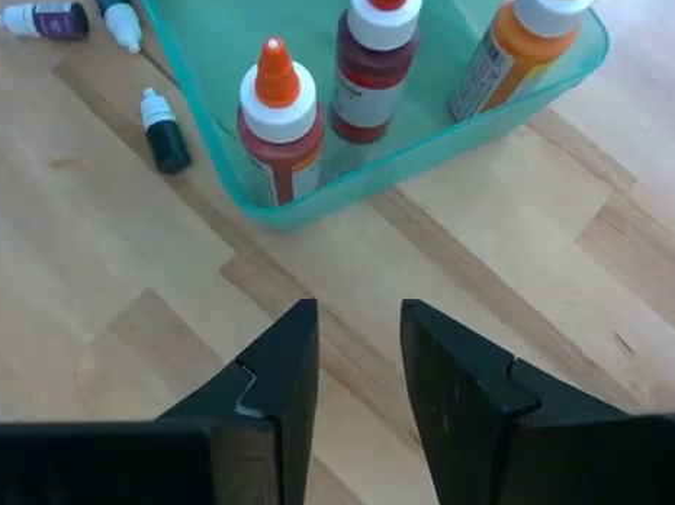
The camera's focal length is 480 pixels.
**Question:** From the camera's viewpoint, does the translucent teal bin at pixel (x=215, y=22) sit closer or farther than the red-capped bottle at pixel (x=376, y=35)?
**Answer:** Farther.

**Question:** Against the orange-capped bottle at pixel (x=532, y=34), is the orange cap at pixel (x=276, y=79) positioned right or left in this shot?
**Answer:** Left.

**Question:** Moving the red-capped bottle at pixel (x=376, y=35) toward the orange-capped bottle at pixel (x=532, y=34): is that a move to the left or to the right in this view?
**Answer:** Right.

